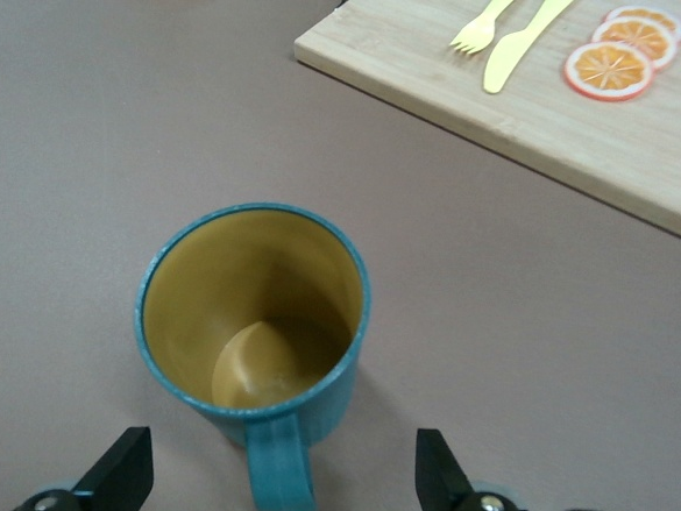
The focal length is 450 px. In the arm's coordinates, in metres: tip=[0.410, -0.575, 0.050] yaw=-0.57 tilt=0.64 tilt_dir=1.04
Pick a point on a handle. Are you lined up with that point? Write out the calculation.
Handle: pixel (276, 448)
Going straight down, the gripper lands at: (283, 454)
Gap right in the picture ≈ -0.001 m
Gap up in the picture ≈ -0.003 m
Picture right, in the arm's axes = (cos(yaw), sin(yaw)) = (cos(-0.57), sin(-0.57)) = (0.842, -0.540)
Picture up, in the arm's axes = (-sin(yaw), cos(yaw)) = (0.540, 0.842)
Move = gap right × picture right + gap up × picture up = -0.001 × (0.842, -0.540) + (-0.003) × (0.540, 0.842) = (-0.002, -0.002) m
Goal = tip + move = (0.410, -0.575) + (-0.002, -0.002) = (0.408, -0.577) m
Distance to move = √((-0.002)² + (-0.002)²) = 0.003 m
Lined up (within 0.02 m)? 0.003 < 0.02, so yes
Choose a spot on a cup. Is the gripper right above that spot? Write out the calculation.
Cup: pixel (253, 307)
Going straight down, the gripper lands at: (283, 454)
Gap right in the picture ≈ -0.022 m
Gap up in the picture ≈ 0.082 m
Picture right, in the arm's axes = (cos(yaw), sin(yaw)) = (cos(-0.57), sin(-0.57)) = (0.842, -0.540)
Picture up, in the arm's axes = (-sin(yaw), cos(yaw)) = (0.540, 0.842)
Move = gap right × picture right + gap up × picture up = -0.022 × (0.842, -0.540) + 0.082 × (0.540, 0.842) = (0.026, 0.081) m
Goal = tip + move = (0.410, -0.575) + (0.026, 0.081) = (0.436, -0.494) m
Distance to move = √(0.026² + 0.081²) = 0.085 m
Lined up (within 0.02 m)? 0.085 ≥ 0.02, so no
